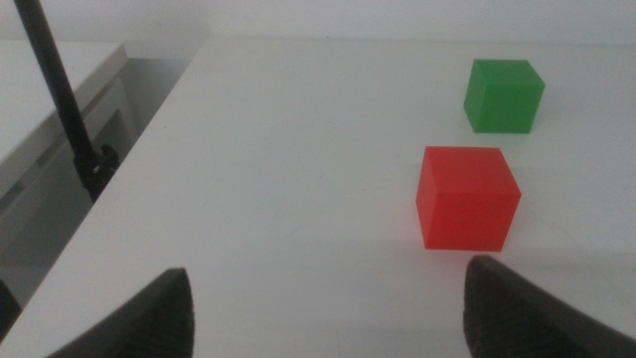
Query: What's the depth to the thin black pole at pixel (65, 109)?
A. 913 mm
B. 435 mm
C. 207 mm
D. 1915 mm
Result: B.
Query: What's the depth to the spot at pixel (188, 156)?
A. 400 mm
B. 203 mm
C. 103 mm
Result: A.
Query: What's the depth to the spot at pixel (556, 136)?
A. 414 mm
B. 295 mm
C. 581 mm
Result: A.
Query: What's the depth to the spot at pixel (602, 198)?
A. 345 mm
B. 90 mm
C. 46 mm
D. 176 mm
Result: A.
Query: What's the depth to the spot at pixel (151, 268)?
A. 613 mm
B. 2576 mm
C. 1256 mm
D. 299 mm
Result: D.
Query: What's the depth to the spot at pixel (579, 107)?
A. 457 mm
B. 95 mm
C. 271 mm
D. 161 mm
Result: A.
